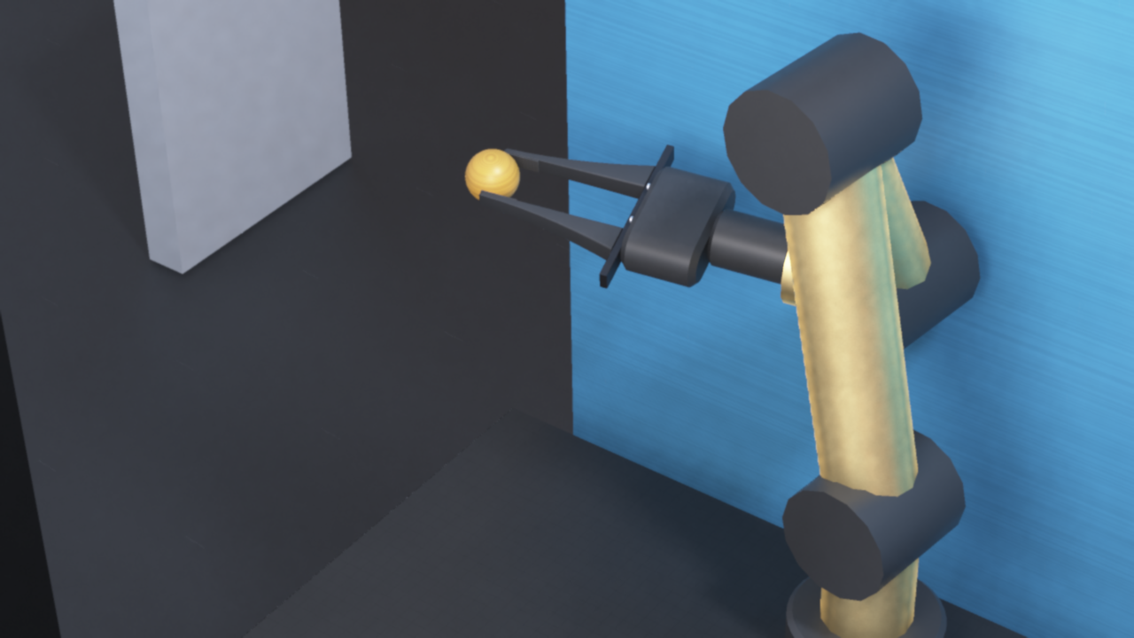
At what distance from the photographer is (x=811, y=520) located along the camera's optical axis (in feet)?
5.511

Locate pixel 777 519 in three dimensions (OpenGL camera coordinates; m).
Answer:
(0.171, -0.163, -2.036)

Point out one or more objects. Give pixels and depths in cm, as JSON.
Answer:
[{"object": "ball", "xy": [493, 174], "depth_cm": 181.2}]

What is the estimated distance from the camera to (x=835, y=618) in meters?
1.733

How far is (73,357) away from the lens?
3499 millimetres

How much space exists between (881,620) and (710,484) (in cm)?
36.4

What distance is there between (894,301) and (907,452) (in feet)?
0.360

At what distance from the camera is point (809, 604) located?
5.794 feet

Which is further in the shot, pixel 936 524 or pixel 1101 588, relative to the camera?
pixel 1101 588

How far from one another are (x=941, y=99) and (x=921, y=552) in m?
0.310

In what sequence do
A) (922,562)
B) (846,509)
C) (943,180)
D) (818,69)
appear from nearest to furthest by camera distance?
(818,69)
(846,509)
(943,180)
(922,562)

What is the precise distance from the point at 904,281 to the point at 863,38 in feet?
0.643

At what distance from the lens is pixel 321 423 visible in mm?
3372

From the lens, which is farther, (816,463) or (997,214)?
(816,463)

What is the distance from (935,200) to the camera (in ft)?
5.802

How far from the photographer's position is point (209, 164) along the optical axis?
3616 mm

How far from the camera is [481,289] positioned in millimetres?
3615

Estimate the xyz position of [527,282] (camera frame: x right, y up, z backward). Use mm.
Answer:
(-57, 53, -3628)
